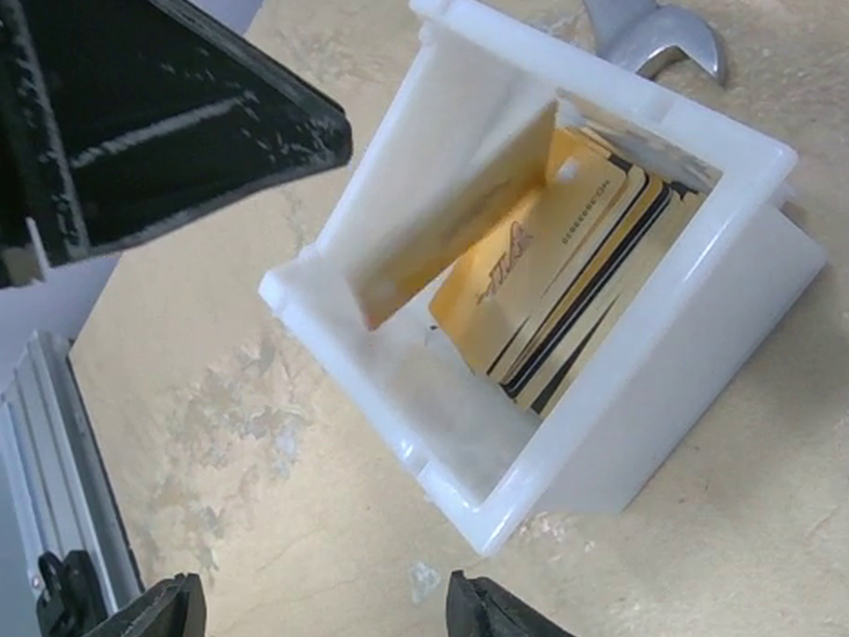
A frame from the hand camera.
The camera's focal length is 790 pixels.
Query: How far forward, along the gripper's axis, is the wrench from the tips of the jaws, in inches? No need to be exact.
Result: 8 inches
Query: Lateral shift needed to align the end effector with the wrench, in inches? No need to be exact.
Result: 4 inches to the right
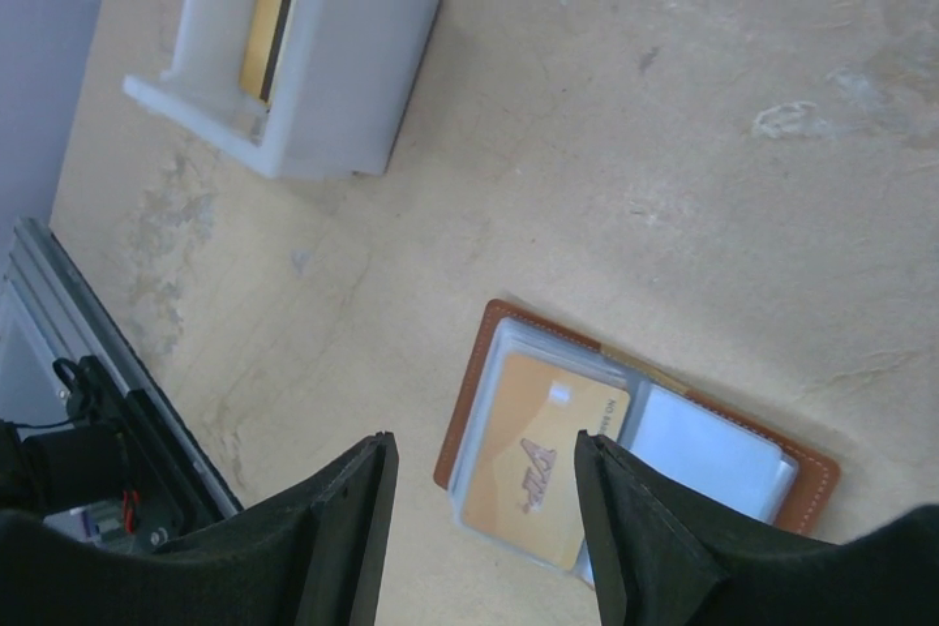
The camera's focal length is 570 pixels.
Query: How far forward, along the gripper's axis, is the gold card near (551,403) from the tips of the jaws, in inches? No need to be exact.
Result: 2 inches
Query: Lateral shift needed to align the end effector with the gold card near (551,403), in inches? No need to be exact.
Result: 1 inch to the right
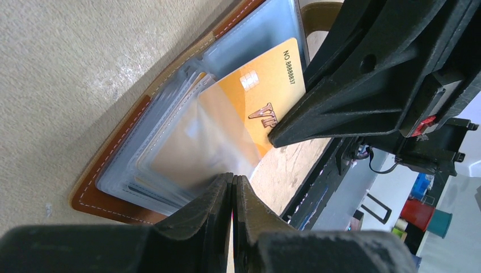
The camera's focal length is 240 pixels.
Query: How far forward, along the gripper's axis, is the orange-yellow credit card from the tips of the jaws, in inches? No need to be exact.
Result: 1 inch
